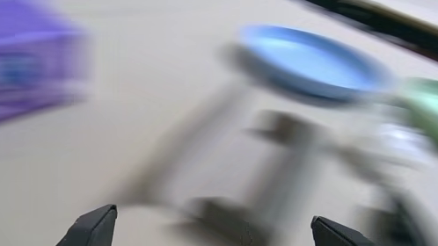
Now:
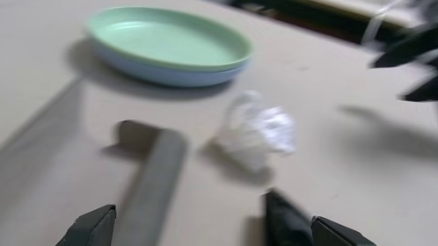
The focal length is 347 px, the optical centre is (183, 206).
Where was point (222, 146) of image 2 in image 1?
[350, 148]
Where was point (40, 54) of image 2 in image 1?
[207, 51]
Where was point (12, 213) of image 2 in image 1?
[189, 159]
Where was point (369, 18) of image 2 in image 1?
out of view
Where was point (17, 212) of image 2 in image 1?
[192, 159]
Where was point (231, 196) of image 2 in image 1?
[354, 187]
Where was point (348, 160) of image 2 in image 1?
out of view
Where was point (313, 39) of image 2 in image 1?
out of view
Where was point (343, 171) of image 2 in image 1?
out of view
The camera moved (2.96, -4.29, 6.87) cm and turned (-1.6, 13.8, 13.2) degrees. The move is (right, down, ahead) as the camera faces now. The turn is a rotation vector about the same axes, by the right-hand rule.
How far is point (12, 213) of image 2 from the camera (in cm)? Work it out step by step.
In image 1: (189, 159)
Lens distortion: small
Corrected for the turn = (189, 159) rotated by (1.6, -13.8, -13.2) degrees = (92, 157)
Disparity in x = 92 - 12 = 80 px
Pixels from centre = 92 - 183 = -91 px
Depth = (focal length × move right - pixels from centre × move ahead) / disparity = (347 × 2.96 - (-91) × 6.87) / 80 = (1027.12 - (-625.17)) / 80 = 1652.29 / 80 = 20.7 cm
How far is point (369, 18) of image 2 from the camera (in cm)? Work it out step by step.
In image 1: out of view, so can't triangulate
Depth by eye ≈ 95.1 cm
